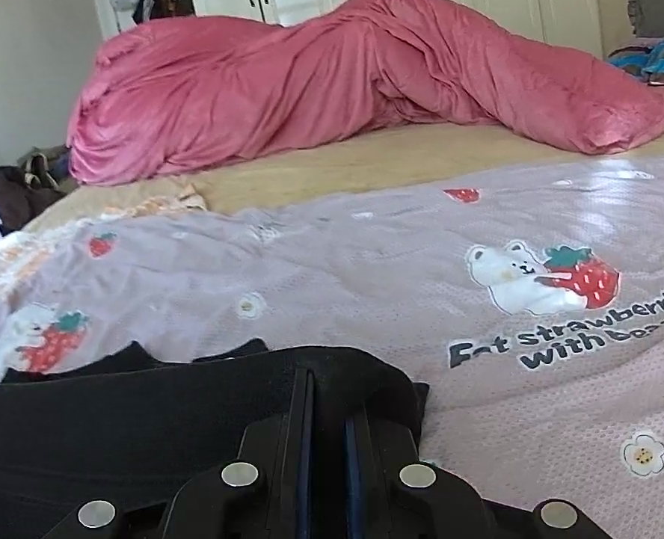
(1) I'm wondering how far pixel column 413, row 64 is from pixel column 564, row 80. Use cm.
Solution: approx 39.4 cm
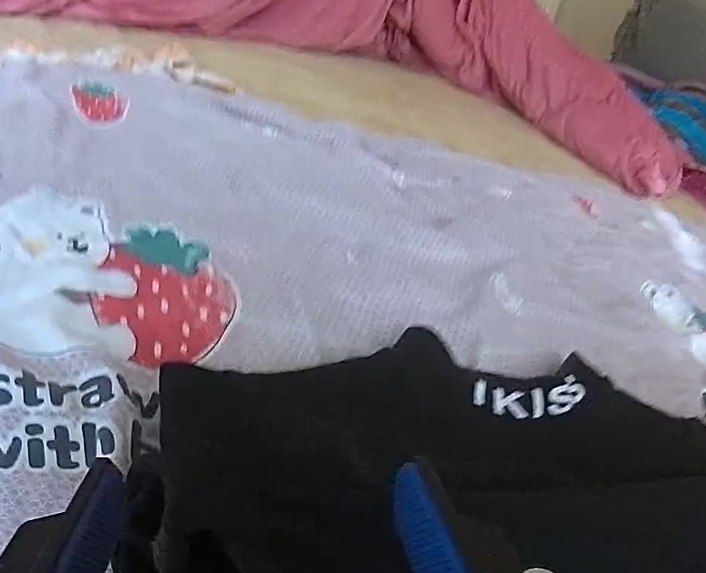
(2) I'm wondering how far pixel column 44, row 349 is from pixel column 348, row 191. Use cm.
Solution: approx 30.1 cm
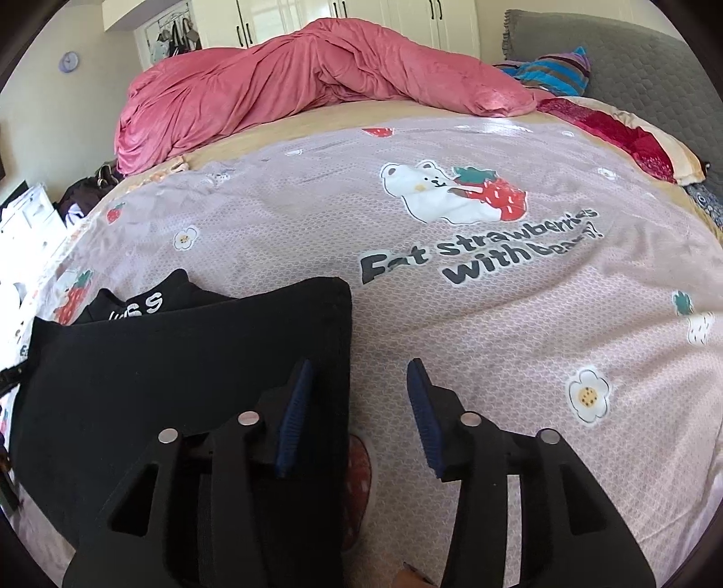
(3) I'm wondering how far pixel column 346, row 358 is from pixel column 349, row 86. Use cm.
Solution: approx 103.5 cm
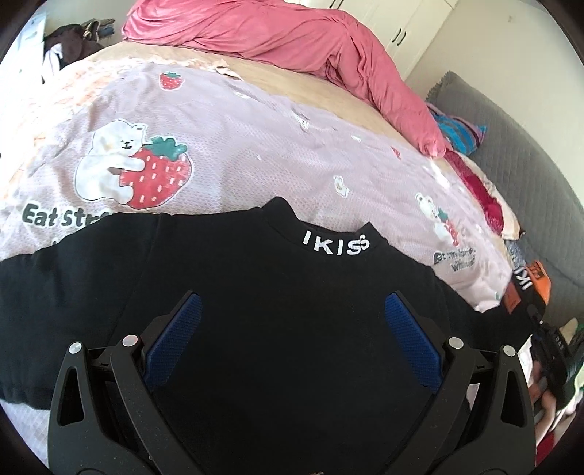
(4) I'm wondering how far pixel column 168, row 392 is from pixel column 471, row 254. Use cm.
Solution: approx 63.2 cm
